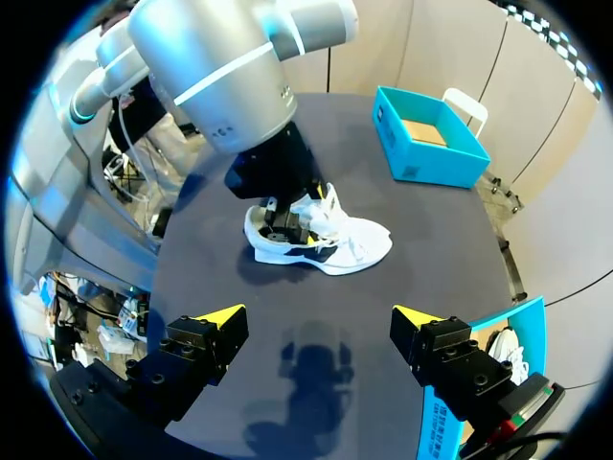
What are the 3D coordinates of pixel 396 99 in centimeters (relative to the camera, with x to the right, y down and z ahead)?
(29.2, -52.6, 60.6)

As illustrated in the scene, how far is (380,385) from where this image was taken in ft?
0.987

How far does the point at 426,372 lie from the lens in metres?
0.066

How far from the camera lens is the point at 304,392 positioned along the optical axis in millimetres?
296

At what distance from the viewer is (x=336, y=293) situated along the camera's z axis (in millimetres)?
389

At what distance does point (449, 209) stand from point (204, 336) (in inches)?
23.91

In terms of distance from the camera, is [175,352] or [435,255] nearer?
[175,352]

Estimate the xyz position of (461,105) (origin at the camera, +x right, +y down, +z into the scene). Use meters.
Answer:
(1.237, -1.141, 1.165)

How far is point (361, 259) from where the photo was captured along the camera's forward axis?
1.231ft

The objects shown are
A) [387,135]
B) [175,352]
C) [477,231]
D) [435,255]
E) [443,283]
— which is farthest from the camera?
[387,135]

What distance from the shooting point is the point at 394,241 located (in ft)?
1.452

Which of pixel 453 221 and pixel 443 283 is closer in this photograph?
pixel 443 283

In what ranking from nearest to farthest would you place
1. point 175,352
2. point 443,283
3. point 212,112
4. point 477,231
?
point 175,352 → point 212,112 → point 443,283 → point 477,231

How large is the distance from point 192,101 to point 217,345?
162 mm

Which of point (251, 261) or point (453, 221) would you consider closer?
point (251, 261)

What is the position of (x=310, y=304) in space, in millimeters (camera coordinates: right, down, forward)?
(-18, 133, 379)

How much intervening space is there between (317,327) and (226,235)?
0.292 meters

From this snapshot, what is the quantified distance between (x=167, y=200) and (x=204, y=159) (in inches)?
51.89

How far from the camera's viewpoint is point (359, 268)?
0.402 meters

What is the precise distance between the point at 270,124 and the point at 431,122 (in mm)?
840

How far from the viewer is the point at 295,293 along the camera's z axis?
387mm

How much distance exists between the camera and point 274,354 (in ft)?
1.086

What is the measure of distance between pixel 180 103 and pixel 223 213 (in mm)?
395
